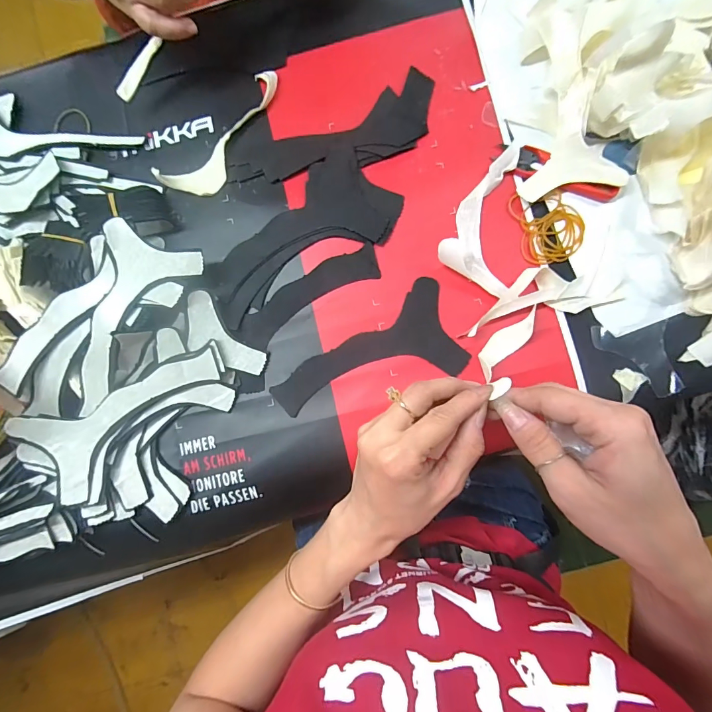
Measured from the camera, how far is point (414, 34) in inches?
14.89

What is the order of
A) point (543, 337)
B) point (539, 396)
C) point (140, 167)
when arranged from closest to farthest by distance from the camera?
point (539, 396) < point (543, 337) < point (140, 167)

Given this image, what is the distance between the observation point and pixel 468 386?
24.9 cm

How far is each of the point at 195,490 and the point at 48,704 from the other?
132.5cm

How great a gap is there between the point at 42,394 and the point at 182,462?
0.145 metres

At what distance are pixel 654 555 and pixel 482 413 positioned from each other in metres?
0.108

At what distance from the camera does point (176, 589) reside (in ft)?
3.552

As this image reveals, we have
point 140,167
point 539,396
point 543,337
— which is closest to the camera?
point 539,396

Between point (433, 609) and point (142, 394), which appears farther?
point (142, 394)

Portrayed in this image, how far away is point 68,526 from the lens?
1.139 ft

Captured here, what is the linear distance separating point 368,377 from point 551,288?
0.190 metres

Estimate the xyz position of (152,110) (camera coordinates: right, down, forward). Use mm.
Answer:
(-213, -257, 392)

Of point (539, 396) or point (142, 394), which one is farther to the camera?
point (142, 394)

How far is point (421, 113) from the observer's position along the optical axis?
0.376 metres

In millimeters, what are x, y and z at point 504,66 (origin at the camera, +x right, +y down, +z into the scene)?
(149, -292, 377)

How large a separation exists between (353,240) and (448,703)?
13.59 inches

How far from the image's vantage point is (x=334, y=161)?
1.226 feet

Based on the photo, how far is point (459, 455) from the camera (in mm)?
239

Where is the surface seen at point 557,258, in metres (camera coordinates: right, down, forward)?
(0.193, -0.094, 0.360)

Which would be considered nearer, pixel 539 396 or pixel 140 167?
pixel 539 396

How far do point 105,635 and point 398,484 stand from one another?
51.86 inches

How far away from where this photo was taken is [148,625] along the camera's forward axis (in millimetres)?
1071

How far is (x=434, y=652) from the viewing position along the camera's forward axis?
0.215 metres
